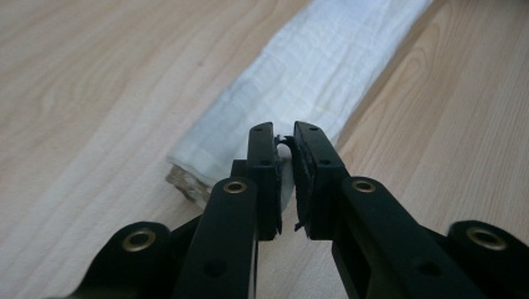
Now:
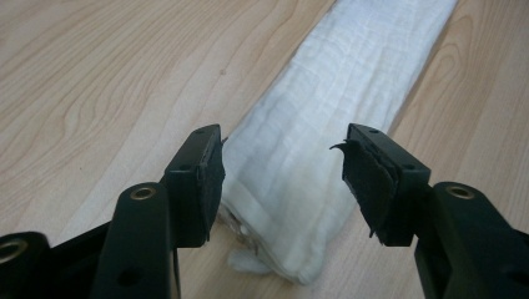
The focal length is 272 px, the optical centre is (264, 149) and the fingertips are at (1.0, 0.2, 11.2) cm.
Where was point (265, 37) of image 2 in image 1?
[243, 33]
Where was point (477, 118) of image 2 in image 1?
[438, 117]
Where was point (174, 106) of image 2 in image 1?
[151, 93]
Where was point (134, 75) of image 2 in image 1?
[113, 62]
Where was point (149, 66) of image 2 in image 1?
[129, 54]
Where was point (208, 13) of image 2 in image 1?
[191, 7]
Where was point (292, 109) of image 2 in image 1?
[256, 92]
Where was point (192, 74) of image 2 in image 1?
[171, 63]
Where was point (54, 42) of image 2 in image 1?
[35, 27]
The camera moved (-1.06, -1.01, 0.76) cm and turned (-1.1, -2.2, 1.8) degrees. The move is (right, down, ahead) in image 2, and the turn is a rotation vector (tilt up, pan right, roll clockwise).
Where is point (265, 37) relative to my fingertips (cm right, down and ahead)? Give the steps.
Match in image 1: (243, 33)
Lens distortion: small
With the camera's turn undone = (243, 33) rotated by (1.1, 2.2, -1.8) degrees = (250, 28)
Disparity in x = 250 - 265 = -15 px
Pixels from centre = 250 - 264 = -14 px
Depth = (focal length × move right - pixels from centre × move ahead) / disparity = (272 × (-1.06) - (-14) × 0.76) / (-15) = (-288.32 - (-10.64)) / (-15) = -277.68 / (-15) = 18.5 cm
Right of the camera = (x - centre x) × depth / focal length = (265 - 264) × 18.5 / 272 = 0.1 cm
Down from the camera = (y - centre y) × depth / focal length = (37 - 149) × 18.5 / 272 = -7.6 cm
From the fingertips = (right, down, depth) - fingertips = (0.1, -7.6, 18.5) - (1.0, 0.2, 11.2) = (-0.9, -7.8, 7.3) cm
Between the fingers? no
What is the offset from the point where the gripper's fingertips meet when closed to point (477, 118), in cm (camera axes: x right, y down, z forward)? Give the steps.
Match in image 1: (438, 117)
Lens distortion: small
With the camera's turn undone = (438, 117) rotated by (1.1, 2.2, -1.8) degrees = (452, 105)
Disparity in x = 452 - 477 = -25 px
Pixels from centre = 452 - 264 = 188 px
Depth = (focal length × move right - pixels from centre × move ahead) / disparity = (272 × (-1.06) - 188 × 0.76) / (-25) = (-288.32 - 142.88) / (-25) = -431.2 / (-25) = 17.2 cm
Right of the camera = (x - centre x) × depth / focal length = (477 - 264) × 17.2 / 272 = 13.5 cm
Down from the camera = (y - centre y) × depth / focal length = (118 - 149) × 17.2 / 272 = -2.0 cm
From the fingertips = (right, down, depth) - fingertips = (13.5, -2.0, 17.2) - (1.0, 0.2, 11.2) = (12.5, -2.2, 6.0) cm
Between the fingers? no
